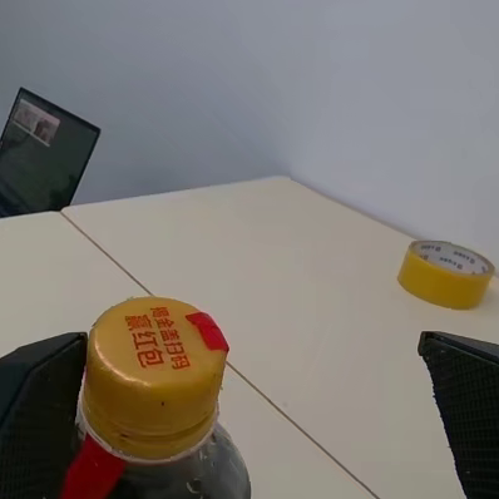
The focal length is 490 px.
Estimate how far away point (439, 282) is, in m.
0.490
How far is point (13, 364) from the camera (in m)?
0.078
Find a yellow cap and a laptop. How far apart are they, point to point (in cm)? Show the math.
Yellow cap: at (156, 351), depth ≈ 9.6 cm
Laptop: at (11, 191), depth ≈ 86.6 cm
Offset in the image plane ≈ 38.6 cm
Depth offset = 86.6 − 9.6 = 77.0 cm
Distance = √(offset in the image plane² + depth offset²) = √(38.6² + 77.0²) = 86.1 cm
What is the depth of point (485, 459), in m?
0.081
